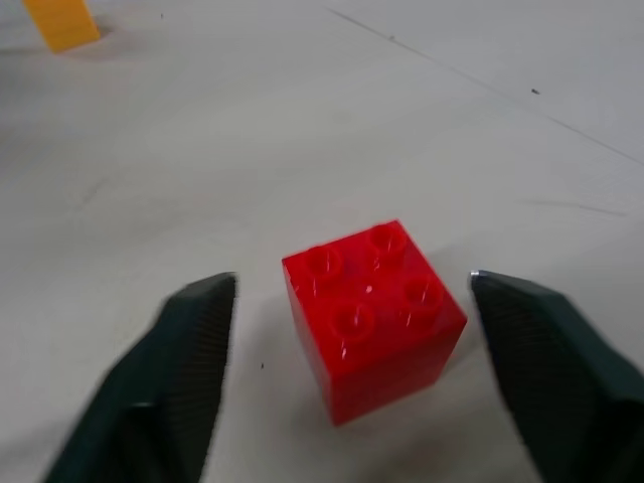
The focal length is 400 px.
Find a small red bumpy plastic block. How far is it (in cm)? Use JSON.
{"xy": [371, 314], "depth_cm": 8.0}
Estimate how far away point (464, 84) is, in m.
0.190
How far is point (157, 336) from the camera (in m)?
0.070
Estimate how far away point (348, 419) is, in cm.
9.6
